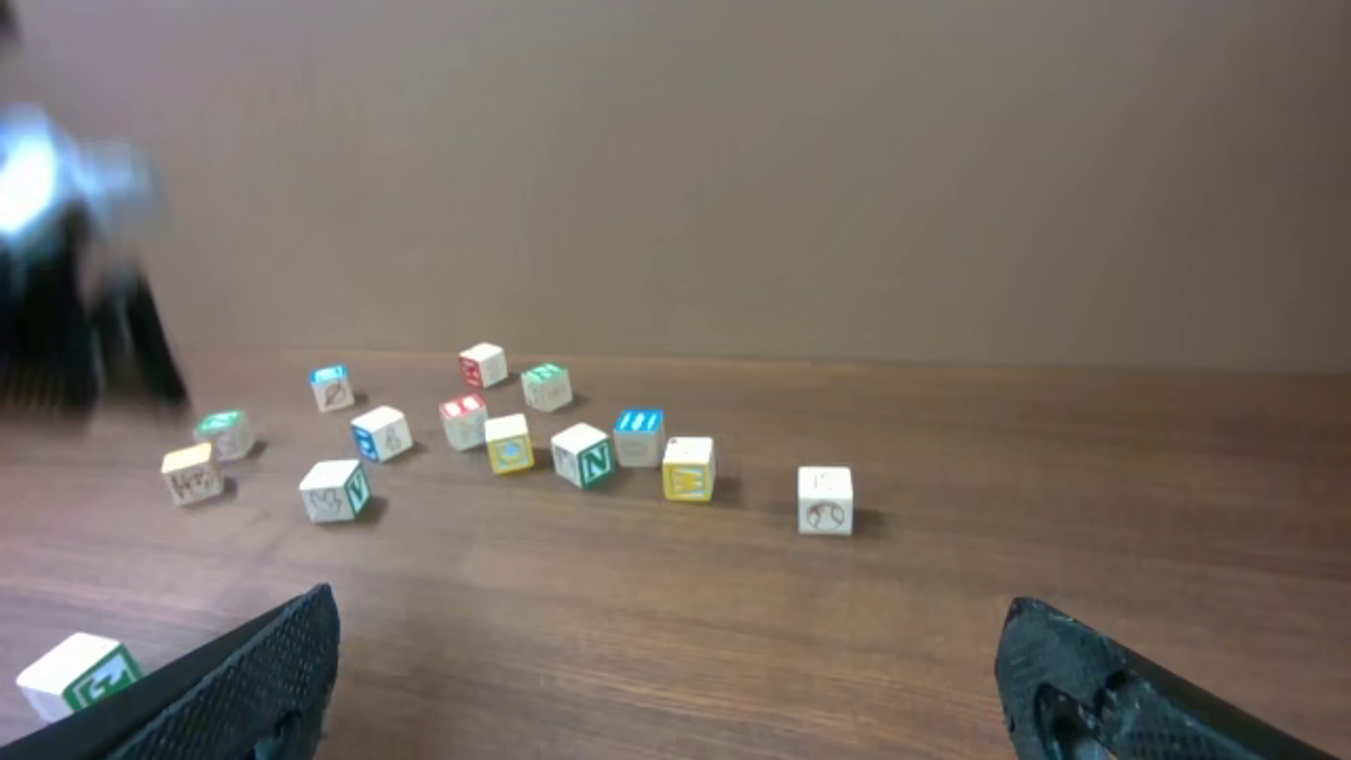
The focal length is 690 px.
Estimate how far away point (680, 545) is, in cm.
40.4
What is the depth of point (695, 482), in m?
0.439
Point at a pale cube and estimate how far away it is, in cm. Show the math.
Pixel: (824, 482)
Endpoints: (825, 467), (825, 533)
Apparent size = 533 − 467 = 66 px
True size ≈ 3.8 cm
Depth = focal length × true size / apparent size = 690 × 3.8 / 66 = 39.7 cm
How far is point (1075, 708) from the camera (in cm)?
7.8
